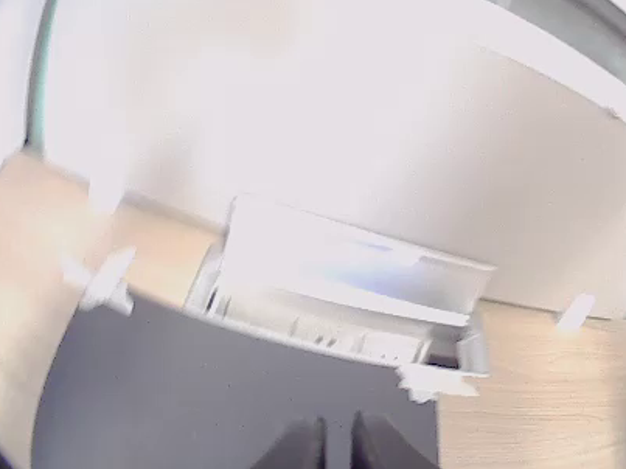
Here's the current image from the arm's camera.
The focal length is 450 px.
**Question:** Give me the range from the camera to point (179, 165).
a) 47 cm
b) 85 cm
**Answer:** a) 47 cm

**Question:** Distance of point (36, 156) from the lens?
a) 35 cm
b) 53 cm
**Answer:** b) 53 cm

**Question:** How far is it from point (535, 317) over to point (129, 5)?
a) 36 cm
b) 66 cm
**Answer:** b) 66 cm

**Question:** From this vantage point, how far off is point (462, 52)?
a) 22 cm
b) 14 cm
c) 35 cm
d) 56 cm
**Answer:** c) 35 cm

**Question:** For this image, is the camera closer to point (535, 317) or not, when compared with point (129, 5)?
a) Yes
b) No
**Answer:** b) No

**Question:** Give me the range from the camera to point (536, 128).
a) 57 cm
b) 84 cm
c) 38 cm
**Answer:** c) 38 cm

